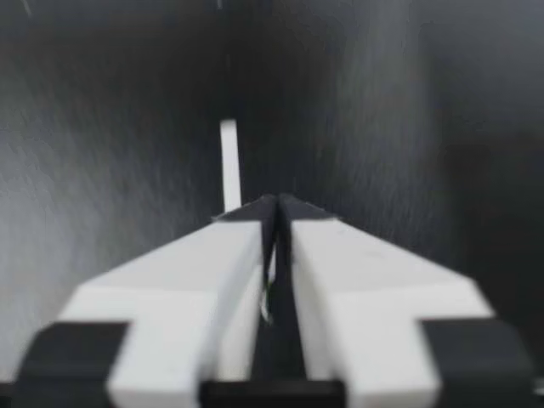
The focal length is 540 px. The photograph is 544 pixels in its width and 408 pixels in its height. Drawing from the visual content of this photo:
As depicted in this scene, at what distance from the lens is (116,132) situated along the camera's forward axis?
1.102 feet

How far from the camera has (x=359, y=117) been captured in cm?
33.7

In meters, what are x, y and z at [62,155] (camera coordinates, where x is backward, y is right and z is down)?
(-0.331, -0.127, -0.035)

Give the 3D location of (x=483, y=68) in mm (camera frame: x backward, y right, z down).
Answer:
(-348, 138, -93)

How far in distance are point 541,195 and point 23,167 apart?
0.310 m

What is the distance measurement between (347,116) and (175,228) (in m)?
0.126

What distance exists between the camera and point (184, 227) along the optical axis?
31.4 centimetres

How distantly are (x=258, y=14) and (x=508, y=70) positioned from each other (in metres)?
0.168

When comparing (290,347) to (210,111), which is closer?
(290,347)

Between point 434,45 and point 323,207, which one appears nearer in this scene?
point 323,207

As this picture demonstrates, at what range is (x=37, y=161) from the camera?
0.330 metres

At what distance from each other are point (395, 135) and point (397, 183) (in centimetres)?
3.2

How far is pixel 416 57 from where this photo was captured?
1.155 ft

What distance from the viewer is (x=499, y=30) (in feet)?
1.177

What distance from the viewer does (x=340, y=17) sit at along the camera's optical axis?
0.364 metres

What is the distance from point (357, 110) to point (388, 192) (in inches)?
2.26

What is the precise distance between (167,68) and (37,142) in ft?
0.306

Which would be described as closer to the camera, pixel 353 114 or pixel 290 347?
pixel 290 347

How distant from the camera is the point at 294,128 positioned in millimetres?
335

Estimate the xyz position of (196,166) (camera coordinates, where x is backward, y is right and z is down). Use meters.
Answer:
(-0.327, -0.044, -0.028)

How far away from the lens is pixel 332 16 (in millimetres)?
365
